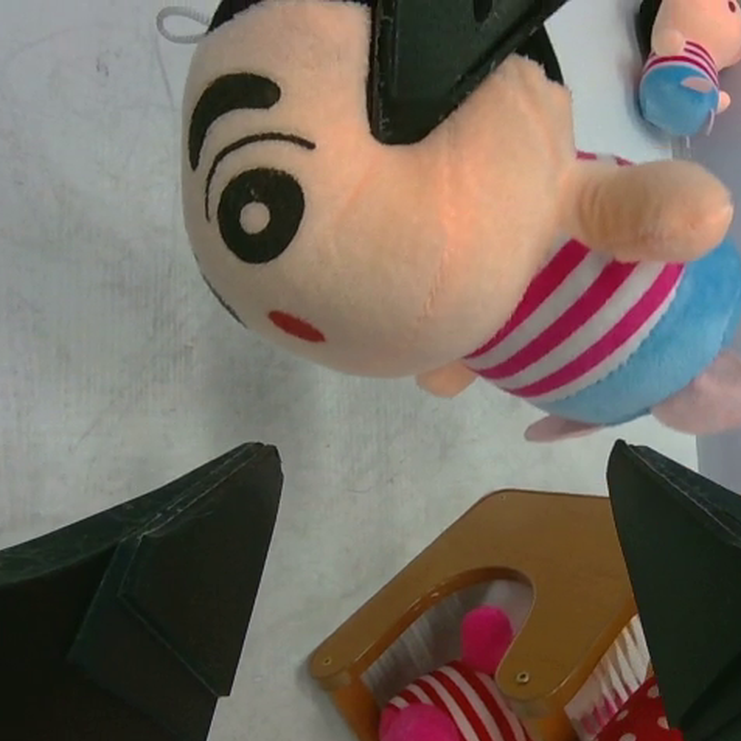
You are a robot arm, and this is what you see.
Input: For this frame, decide whether the end effector is aligned with the peach-faced stuffed toy at (490,252) to within 16 millimetres.
Output: No.
Input: For this frame, decide whether the end effector is aligned with the striped shirt at (587,311) to within 20 millimetres.
Output: No.
Input: Given the gripper's current pointing direction, how far ahead of the fingertips is the peach-faced stuffed toy at (490,252)? I need it in millimetres.
Output: ~31 millimetres.
Input: How deep is the striped shirt at (587,311) relative to the fingertips, in the gripper's pointing direction? I need it in millimetres.
Output: ~30 millimetres.
